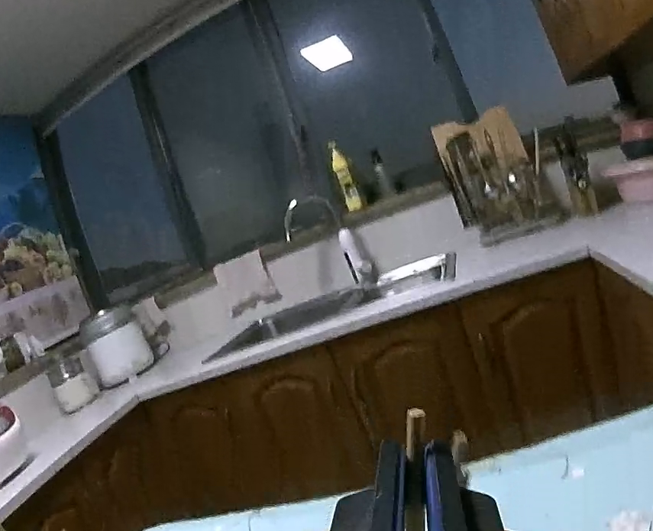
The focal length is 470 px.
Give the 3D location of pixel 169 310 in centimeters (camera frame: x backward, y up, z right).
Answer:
(-201.0, -18.1, -70.1)

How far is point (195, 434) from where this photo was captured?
4.612 ft

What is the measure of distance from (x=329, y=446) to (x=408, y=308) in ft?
1.580

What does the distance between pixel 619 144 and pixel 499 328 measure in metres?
0.852

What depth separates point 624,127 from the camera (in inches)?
49.45

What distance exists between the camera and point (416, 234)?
1.659 meters

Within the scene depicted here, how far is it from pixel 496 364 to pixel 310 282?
0.864 metres

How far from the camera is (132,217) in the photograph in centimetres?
219.0

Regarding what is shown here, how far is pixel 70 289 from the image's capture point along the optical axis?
2155 mm

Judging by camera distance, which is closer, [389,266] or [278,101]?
[389,266]

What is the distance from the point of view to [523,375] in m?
1.109

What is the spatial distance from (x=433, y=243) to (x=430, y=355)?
58.3 cm

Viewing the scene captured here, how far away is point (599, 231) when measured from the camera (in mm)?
1073

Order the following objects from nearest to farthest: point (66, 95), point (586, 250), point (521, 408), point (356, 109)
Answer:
point (586, 250) → point (521, 408) → point (356, 109) → point (66, 95)

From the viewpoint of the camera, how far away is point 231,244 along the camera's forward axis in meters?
2.061

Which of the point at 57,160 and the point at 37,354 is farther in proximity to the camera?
the point at 57,160

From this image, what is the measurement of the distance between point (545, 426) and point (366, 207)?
0.975m

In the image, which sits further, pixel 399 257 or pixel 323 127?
pixel 323 127

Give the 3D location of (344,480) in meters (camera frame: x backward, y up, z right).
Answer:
(-1.304, -0.639, 0.038)

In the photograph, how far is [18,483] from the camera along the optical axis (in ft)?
3.158

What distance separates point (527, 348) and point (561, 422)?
0.247m

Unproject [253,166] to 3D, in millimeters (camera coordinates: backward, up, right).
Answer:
(-1983, 424, -318)

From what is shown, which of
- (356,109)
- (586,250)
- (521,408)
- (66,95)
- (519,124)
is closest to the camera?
(586,250)
